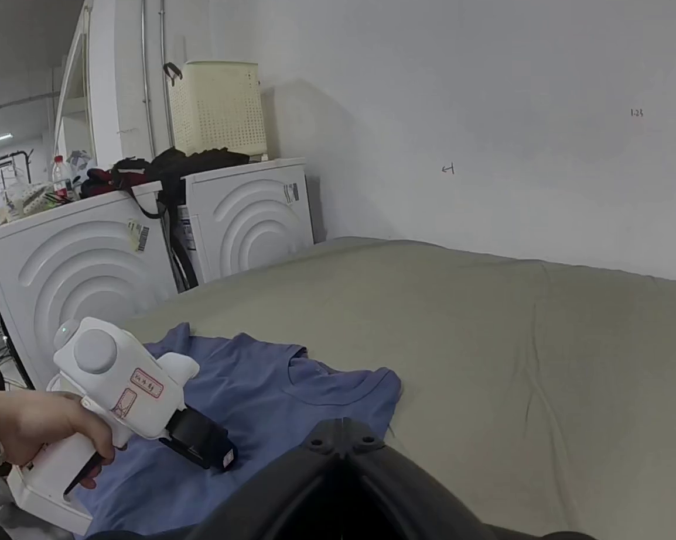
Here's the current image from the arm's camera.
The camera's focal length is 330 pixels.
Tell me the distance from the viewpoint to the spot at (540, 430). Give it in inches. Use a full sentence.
From where the picture was taken, the spot at (540, 430) is about 12.4 inches away.
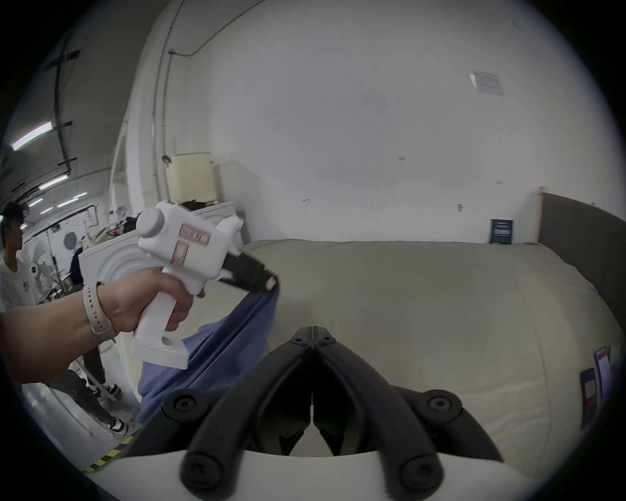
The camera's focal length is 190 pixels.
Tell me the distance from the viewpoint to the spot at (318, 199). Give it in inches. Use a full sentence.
From where the picture was taken, the spot at (318, 199) is about 47.3 inches away.
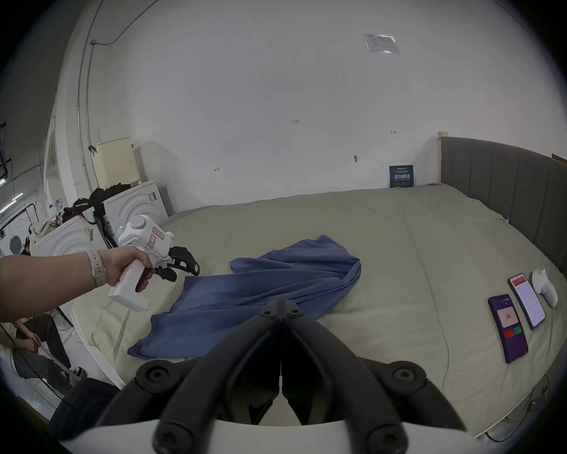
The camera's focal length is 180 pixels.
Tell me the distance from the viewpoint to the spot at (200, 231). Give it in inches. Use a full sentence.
From where the picture was taken, the spot at (200, 231) is about 33.1 inches away.
